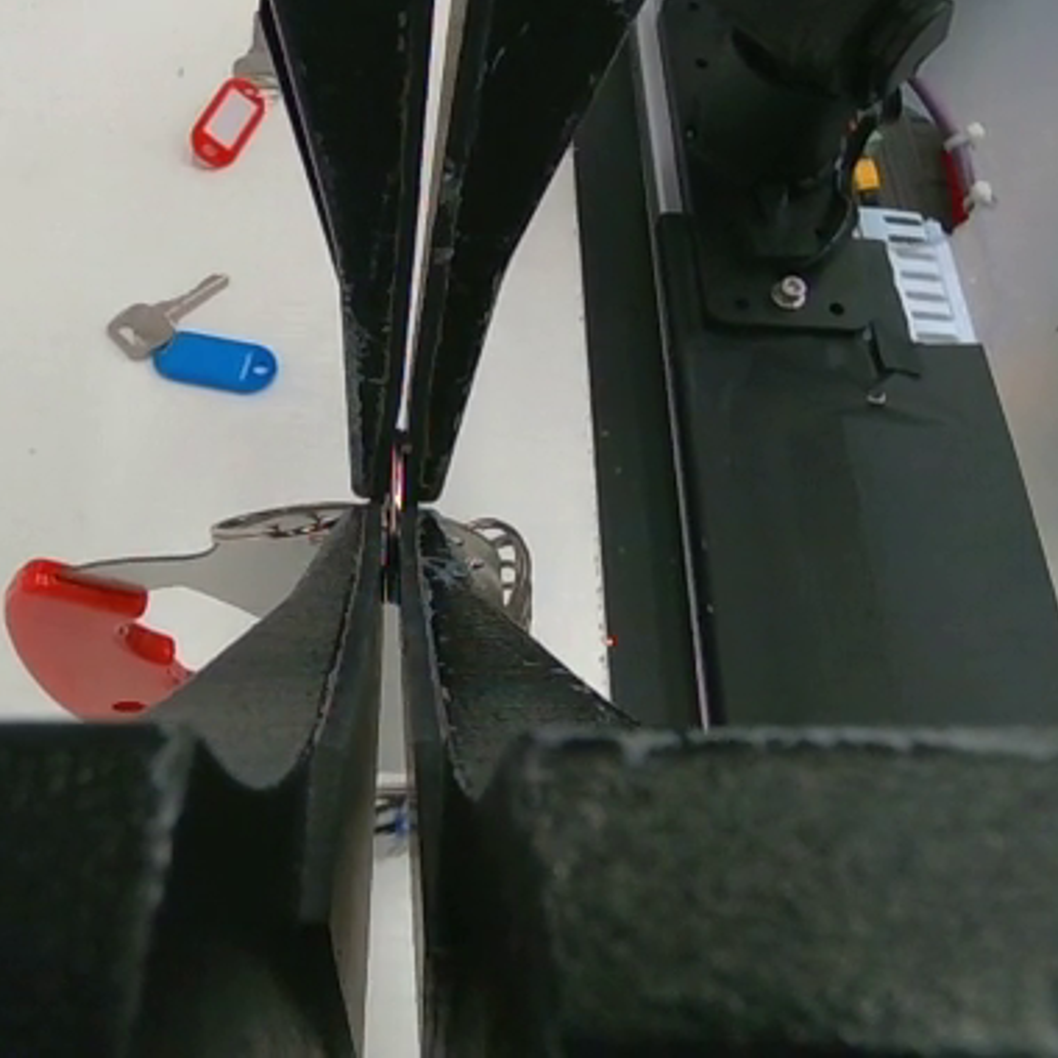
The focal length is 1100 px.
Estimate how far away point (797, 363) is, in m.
0.438
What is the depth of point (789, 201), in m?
0.465
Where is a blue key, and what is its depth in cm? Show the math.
Pixel: (201, 360)
Opposite edges: (157, 352), (275, 374)
Apparent size = sqrt((275 - 157)**2 + (374 - 352)**2) = 120 px
Physical size ~ 4.7 cm
Distance = focal length * physical size / apparent size = 1100 * 4.7 / 120 = 43.1 cm
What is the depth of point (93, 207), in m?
0.462
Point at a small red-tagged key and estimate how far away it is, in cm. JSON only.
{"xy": [232, 118], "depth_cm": 48.6}
